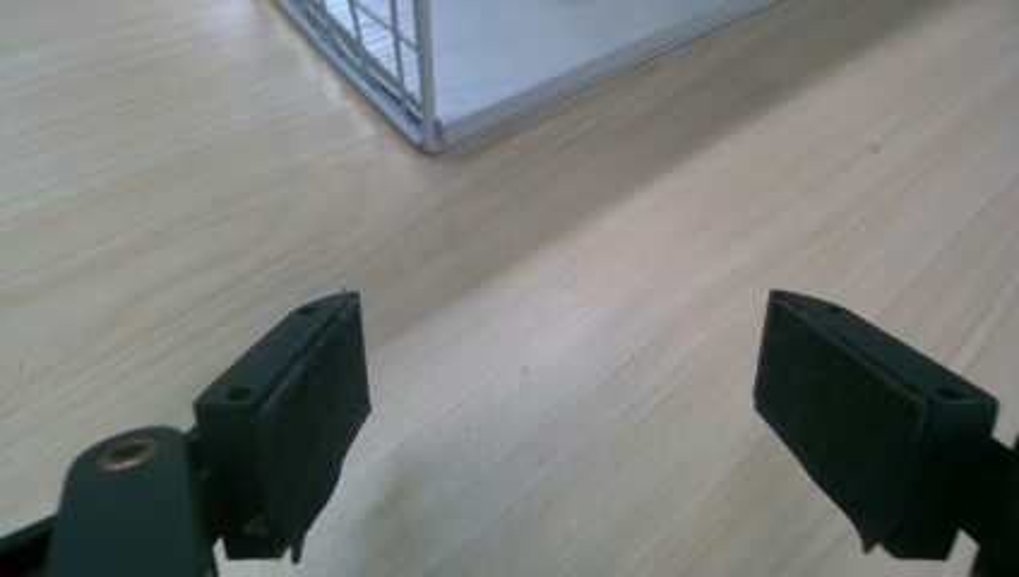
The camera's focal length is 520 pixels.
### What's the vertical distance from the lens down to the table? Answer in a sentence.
The camera is at 0.131 m.

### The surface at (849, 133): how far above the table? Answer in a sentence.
It's 0.000 m up.

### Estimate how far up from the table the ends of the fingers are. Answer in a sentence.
The tips are 0.034 m up.

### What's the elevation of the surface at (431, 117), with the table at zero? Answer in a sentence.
Its height is 0.018 m.

